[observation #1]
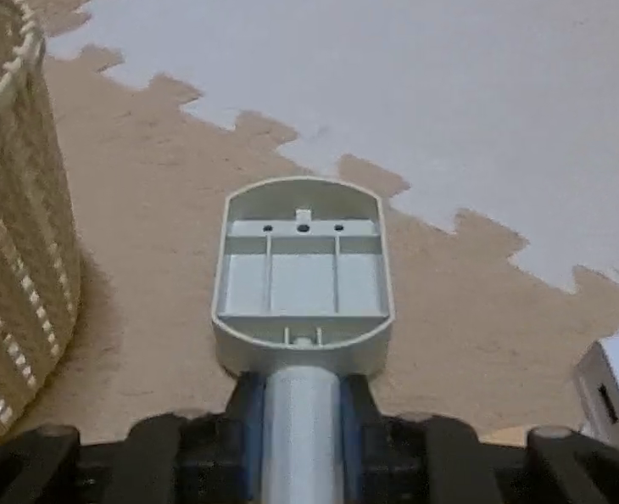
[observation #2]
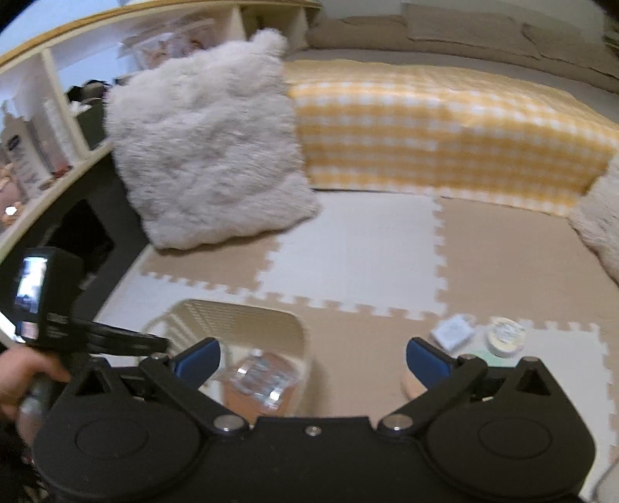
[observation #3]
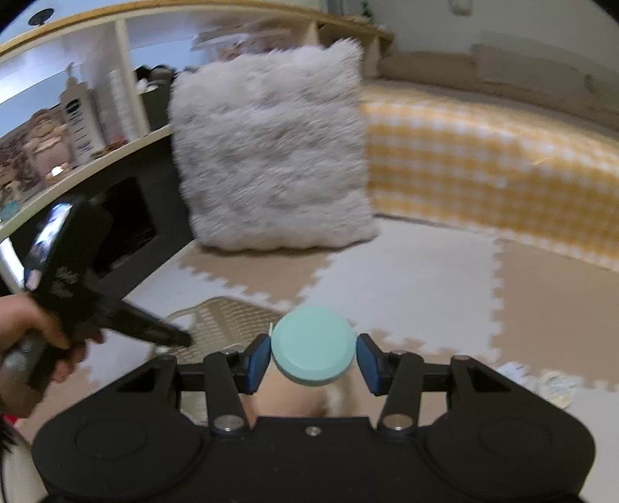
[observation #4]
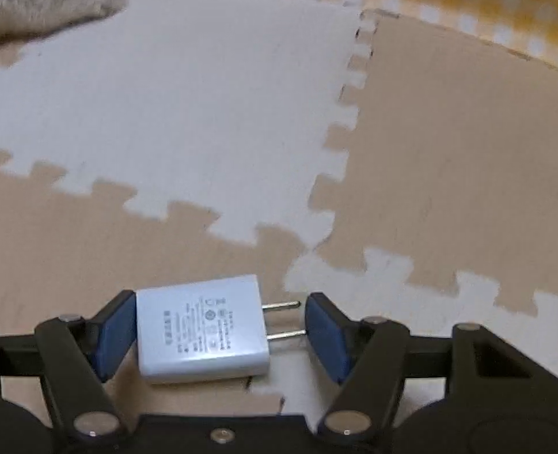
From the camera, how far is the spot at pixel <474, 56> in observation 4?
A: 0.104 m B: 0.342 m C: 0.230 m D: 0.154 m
B
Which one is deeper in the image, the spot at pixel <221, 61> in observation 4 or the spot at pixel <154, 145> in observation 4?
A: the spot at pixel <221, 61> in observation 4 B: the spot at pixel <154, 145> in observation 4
A
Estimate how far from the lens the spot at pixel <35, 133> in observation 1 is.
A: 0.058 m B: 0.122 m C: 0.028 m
B
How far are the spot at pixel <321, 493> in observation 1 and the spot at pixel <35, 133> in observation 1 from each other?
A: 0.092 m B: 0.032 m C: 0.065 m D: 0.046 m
A
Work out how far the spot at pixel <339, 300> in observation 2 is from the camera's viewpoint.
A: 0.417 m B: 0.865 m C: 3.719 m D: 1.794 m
A
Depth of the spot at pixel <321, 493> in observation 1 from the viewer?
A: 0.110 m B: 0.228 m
A
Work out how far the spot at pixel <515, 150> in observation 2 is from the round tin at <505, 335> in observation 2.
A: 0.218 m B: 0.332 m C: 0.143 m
B
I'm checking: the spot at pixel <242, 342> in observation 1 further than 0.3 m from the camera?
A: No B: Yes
A
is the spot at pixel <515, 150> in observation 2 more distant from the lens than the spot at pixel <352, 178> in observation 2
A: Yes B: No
B
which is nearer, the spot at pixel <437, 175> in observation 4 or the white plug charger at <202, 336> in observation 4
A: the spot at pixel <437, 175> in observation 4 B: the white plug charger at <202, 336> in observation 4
B
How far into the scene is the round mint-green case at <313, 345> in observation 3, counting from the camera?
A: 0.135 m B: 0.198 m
A
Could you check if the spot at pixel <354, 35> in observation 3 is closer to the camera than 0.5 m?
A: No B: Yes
A
